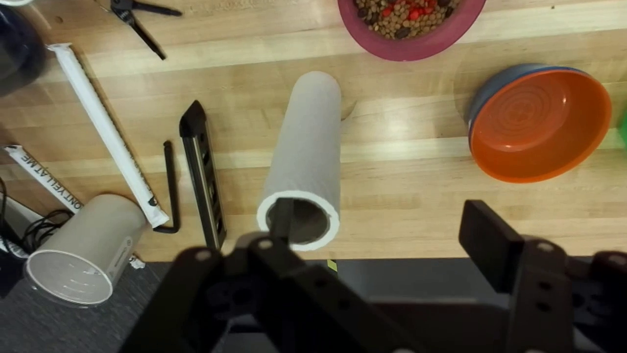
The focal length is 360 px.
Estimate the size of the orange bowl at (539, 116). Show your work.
Real size ≈ 12.2 cm
Edge pixels: (469, 123), (609, 123)
Size in pixels = 609 - 469 = 140 px
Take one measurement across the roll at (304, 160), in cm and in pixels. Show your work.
Real size ≈ 4.8 cm
Edge pixels: (272, 160), (339, 161)
Size in pixels = √((339 - 272)² + (161 - 160)²) = 67 px
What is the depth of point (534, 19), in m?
0.331
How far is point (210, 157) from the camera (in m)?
0.444
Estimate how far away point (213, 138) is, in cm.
43.7
